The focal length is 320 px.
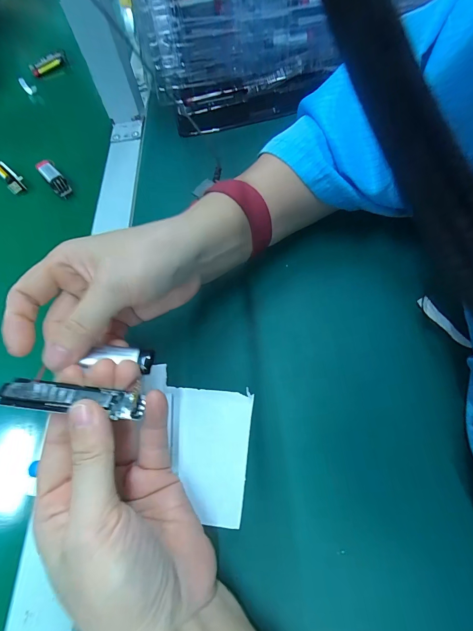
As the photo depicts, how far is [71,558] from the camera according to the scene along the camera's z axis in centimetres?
11.8

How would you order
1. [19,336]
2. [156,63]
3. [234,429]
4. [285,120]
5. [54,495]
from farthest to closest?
1. [285,120]
2. [156,63]
3. [234,429]
4. [19,336]
5. [54,495]

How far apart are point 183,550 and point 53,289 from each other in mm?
160

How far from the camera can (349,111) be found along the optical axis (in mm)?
232

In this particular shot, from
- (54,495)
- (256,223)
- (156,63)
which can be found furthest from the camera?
(156,63)

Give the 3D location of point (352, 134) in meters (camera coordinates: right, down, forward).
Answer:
(0.085, -0.132, 0.235)

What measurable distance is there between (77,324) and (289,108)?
368 mm

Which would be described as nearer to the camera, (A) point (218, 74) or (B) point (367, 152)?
(B) point (367, 152)

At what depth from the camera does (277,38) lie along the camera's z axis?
0.36 metres

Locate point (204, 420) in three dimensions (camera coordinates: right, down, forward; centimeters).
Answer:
(-2.2, 7.4, 21.7)

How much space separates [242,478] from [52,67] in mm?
714

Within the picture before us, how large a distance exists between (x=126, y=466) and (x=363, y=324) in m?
0.21

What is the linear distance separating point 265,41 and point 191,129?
0.12 m

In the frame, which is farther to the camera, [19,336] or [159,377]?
[159,377]

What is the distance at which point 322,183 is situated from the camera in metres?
0.24

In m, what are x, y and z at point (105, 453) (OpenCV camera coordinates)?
(-0.058, 0.062, 0.139)

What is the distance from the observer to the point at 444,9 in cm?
19.0

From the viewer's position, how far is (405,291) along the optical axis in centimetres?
26.3

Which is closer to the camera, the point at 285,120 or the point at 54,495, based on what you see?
the point at 54,495

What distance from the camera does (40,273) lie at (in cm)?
18.7

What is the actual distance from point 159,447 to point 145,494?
0.03 meters

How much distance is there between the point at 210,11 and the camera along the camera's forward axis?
13.52 inches

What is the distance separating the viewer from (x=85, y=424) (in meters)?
0.14
